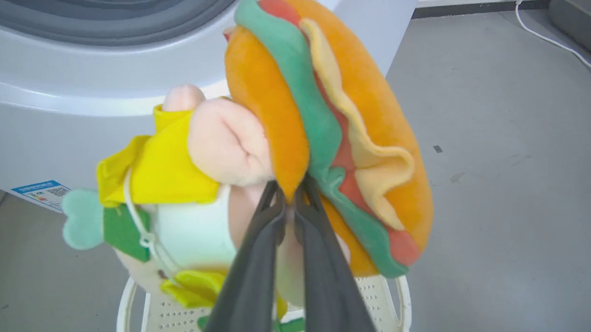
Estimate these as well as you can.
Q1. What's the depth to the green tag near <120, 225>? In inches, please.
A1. 4.2 inches

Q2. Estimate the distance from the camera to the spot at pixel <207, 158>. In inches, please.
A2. 3.9 inches

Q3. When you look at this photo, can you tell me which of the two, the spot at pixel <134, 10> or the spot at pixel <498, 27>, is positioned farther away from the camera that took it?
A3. the spot at pixel <498, 27>

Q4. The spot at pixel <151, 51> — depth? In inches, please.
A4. 9.8 inches

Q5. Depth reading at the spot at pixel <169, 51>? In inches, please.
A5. 10.0 inches

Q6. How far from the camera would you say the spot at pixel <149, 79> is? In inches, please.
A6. 10.8 inches

